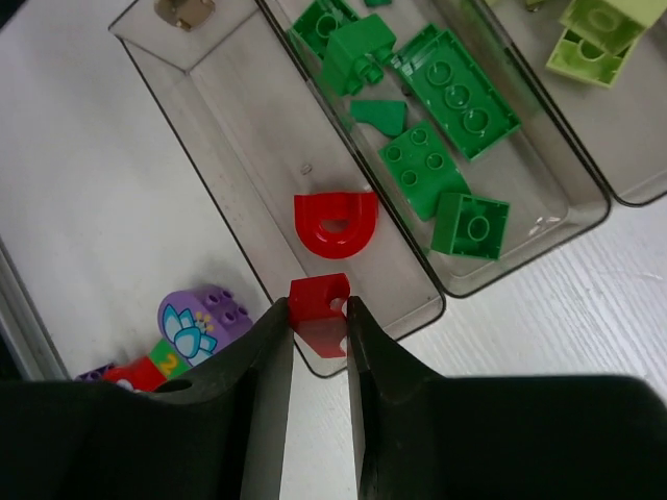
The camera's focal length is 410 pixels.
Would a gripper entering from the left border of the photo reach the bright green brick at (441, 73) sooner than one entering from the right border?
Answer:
no
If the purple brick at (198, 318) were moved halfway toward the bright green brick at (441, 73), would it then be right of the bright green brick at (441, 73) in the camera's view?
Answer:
no
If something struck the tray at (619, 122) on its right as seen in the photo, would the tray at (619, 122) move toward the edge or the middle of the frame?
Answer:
the middle
